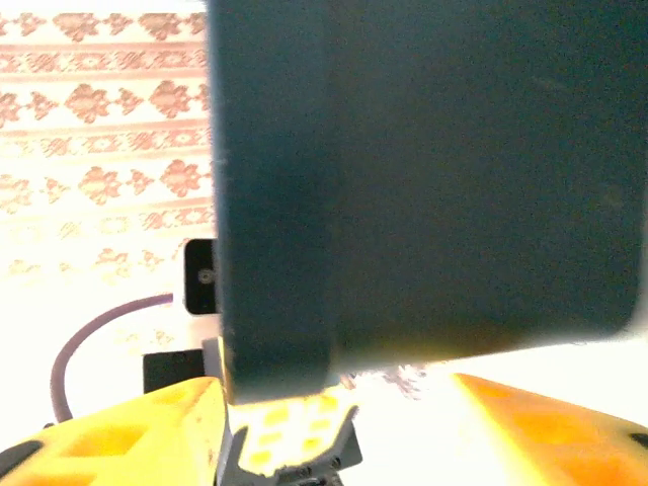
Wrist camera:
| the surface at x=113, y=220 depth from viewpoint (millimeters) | 683 |
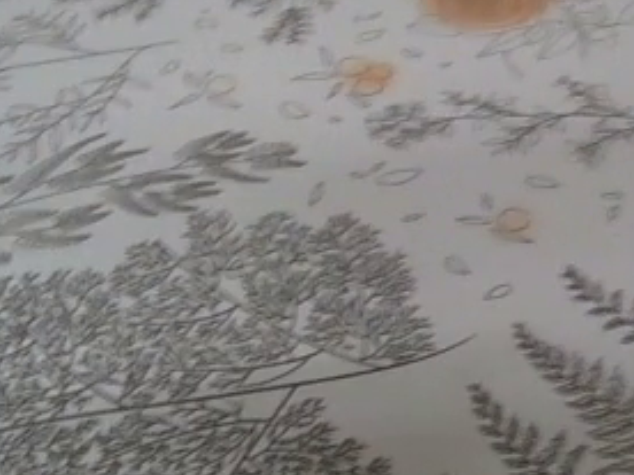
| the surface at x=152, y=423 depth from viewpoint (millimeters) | 195 |
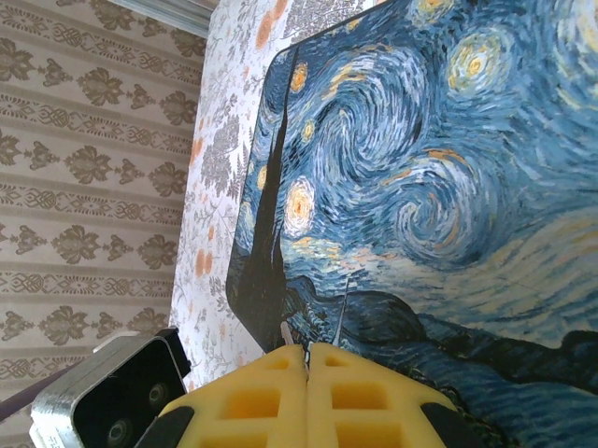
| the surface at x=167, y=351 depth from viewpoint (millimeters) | 149 |
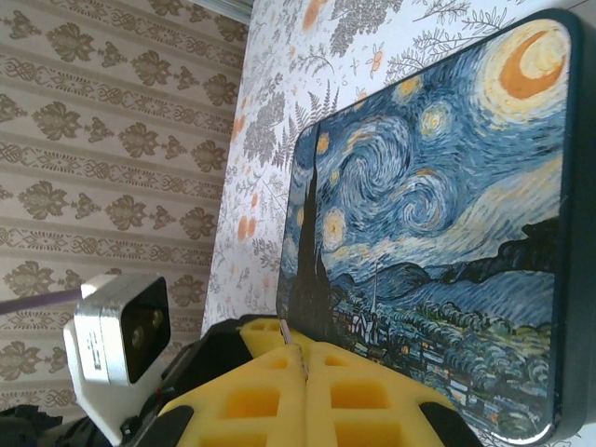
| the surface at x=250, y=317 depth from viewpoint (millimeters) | 252 |
